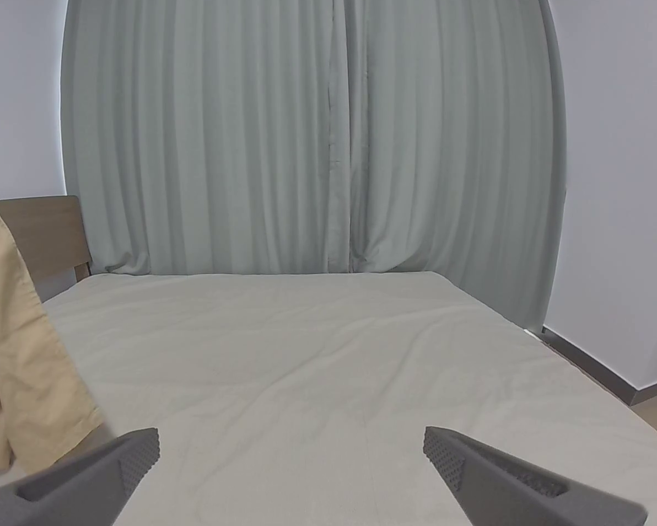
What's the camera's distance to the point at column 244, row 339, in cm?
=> 74.1
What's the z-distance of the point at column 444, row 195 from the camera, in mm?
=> 1427
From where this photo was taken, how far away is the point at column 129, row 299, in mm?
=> 994
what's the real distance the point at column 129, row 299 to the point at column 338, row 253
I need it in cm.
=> 100.0
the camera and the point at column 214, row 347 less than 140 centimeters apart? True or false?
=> True.
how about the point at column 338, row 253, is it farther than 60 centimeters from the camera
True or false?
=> True.
